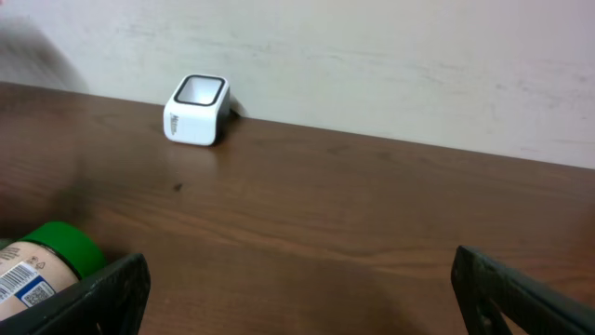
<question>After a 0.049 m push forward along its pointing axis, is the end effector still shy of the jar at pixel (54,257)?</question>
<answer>Yes.</answer>
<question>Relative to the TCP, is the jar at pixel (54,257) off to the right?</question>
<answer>No.</answer>
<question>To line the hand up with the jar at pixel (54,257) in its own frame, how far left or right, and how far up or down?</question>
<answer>Left by 0.173 m, down by 0.077 m.</answer>
